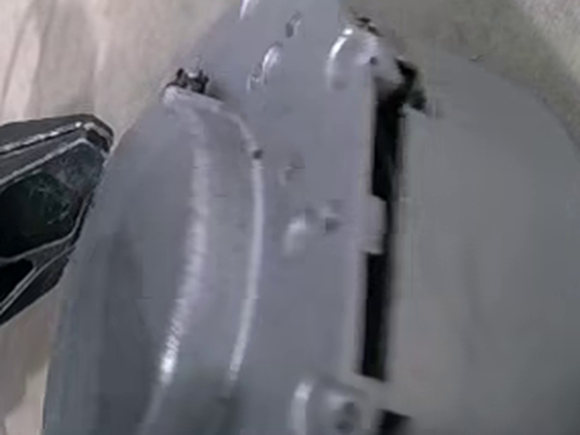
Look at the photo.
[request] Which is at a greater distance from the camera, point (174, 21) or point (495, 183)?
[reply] Point (174, 21).
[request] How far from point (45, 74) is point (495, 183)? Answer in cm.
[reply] 19.4 cm.
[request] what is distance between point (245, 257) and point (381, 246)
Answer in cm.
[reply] 1.7 cm.
